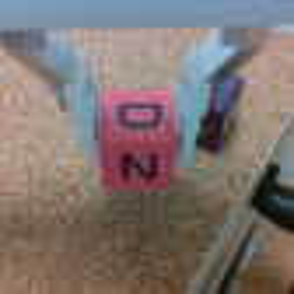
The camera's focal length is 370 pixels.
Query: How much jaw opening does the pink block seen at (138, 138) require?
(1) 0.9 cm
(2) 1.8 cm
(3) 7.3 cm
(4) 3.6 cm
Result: (4) 3.6 cm
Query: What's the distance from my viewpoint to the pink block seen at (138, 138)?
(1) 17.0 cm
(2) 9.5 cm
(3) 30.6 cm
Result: (1) 17.0 cm
